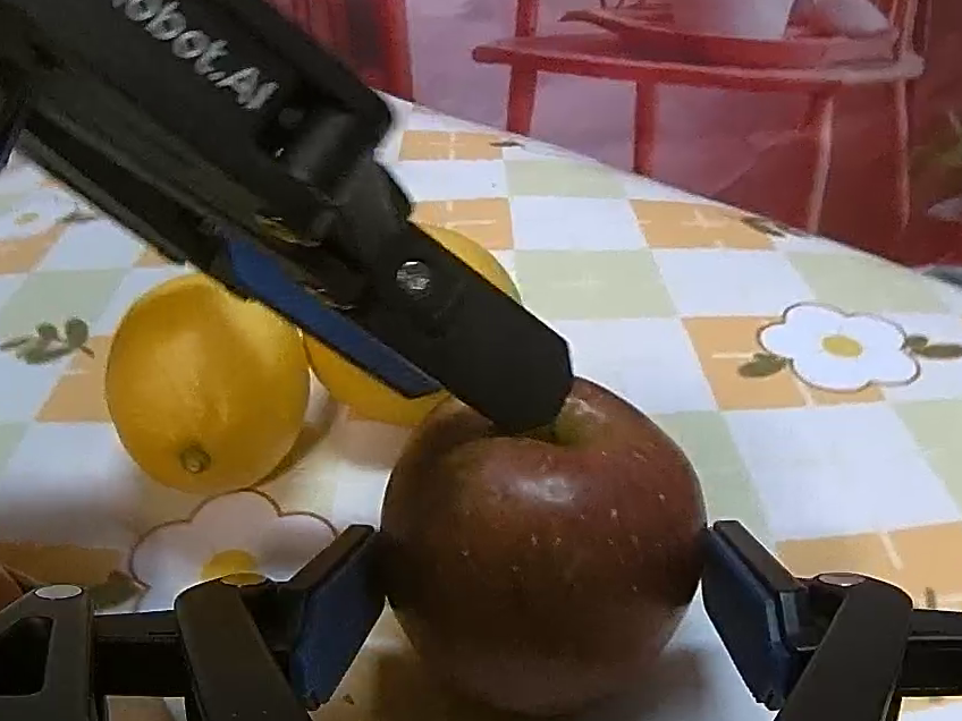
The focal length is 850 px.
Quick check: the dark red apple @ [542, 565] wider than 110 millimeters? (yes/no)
No.

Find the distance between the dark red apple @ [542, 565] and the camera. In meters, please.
0.122 meters.

